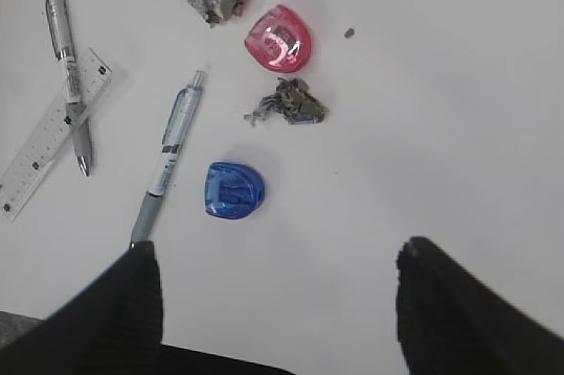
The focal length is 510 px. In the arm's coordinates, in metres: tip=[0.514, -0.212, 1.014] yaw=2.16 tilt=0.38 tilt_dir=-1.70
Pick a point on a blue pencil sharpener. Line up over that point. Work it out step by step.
Blue pencil sharpener: pixel (233, 187)
Going straight down, the gripper lands at: (369, 125)
Error right in the picture ≈ -0.087 m
Error up in the picture ≈ -0.043 m
Picture right, in the arm's axes = (cos(yaw), sin(yaw)) = (cos(2.16), sin(2.16)) = (-0.556, 0.831)
Picture up, in the arm's axes = (-sin(yaw), cos(yaw)) = (-0.831, -0.556)
Move = error right · picture right + error up · picture up = -0.087 · (-0.556, 0.831) + (-0.043) · (-0.831, -0.556) = (0.084, -0.048) m
Goal = tip + move = (0.514, -0.212) + (0.084, -0.048) = (0.598, -0.260) m
Distance to move = √(0.084² + (-0.048)²) = 0.097 m
Lined up before moving (within 0.02 m)? 0.097 ≥ 0.02, so no
